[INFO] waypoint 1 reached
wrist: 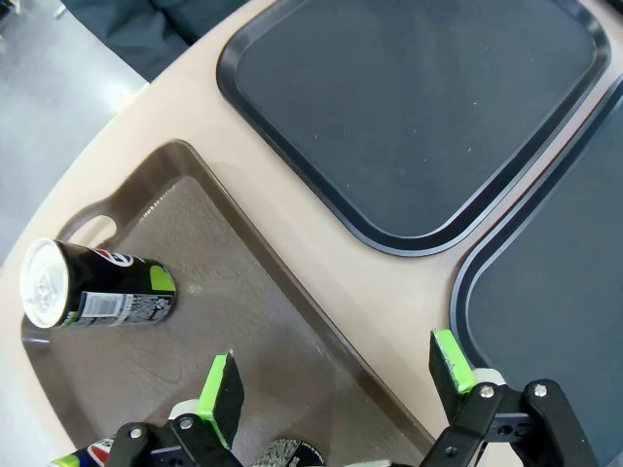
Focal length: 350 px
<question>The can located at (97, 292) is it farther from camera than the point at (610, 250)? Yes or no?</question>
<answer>no</answer>
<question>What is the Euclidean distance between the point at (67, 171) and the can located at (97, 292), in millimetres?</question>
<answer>227 millimeters</answer>
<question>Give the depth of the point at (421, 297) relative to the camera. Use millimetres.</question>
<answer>244 millimeters</answer>
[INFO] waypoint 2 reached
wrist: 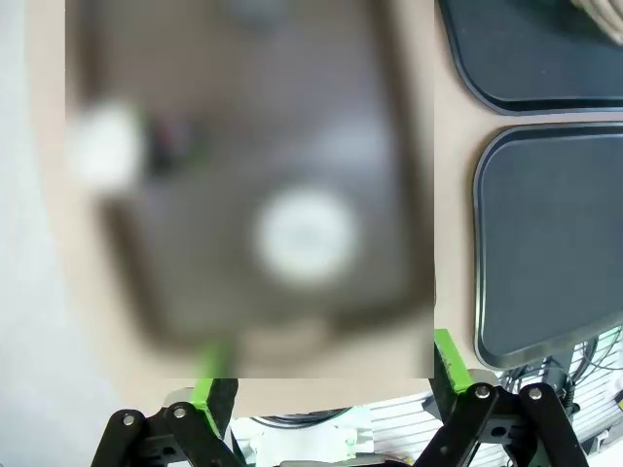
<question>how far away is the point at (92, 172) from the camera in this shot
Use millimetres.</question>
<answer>294 millimeters</answer>
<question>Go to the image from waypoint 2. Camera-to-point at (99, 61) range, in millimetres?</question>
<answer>262 millimeters</answer>
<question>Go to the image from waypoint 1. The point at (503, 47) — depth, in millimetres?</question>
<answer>252 millimeters</answer>
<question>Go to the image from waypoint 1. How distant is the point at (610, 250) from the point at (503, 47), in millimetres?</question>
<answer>200 millimeters</answer>
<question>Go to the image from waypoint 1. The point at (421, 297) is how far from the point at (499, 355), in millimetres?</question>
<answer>77 millimeters</answer>
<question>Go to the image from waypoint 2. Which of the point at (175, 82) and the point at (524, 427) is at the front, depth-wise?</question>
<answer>the point at (524, 427)</answer>
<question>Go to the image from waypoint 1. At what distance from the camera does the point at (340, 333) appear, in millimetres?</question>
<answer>246 millimeters</answer>
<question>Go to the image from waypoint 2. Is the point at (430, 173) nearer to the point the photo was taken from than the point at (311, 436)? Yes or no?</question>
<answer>yes</answer>
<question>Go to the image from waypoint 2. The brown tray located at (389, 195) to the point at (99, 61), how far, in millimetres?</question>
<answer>300 millimeters</answer>
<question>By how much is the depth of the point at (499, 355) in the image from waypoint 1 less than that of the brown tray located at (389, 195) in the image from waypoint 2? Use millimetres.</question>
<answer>75 millimeters</answer>
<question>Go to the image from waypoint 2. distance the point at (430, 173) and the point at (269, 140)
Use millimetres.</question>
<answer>145 millimeters</answer>
